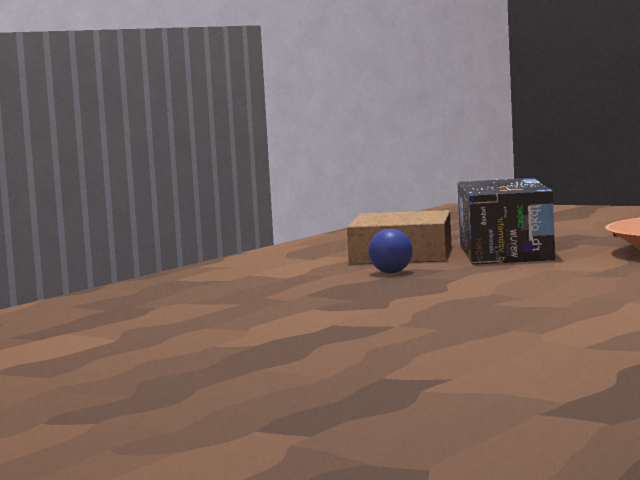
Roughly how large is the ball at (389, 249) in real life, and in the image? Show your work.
Actual size ≈ 3.9 cm
Endpoints: (375, 235), (406, 266)
Size in the image = √((406 - 375)² + (266 - 235)²) = 44 px
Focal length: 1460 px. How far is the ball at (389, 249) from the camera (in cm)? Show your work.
Distance from the camera = focal length × actual size / size in the image = 1460 × 3.9 / 44 = 129.4 cm
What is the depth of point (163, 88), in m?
1.844
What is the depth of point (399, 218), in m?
1.419
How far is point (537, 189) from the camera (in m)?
1.344
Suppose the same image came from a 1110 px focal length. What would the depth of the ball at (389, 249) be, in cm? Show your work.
Distance from the camera = focal length × actual size / size in the image = 1110 × 3.9 / 44 = 98.4 cm
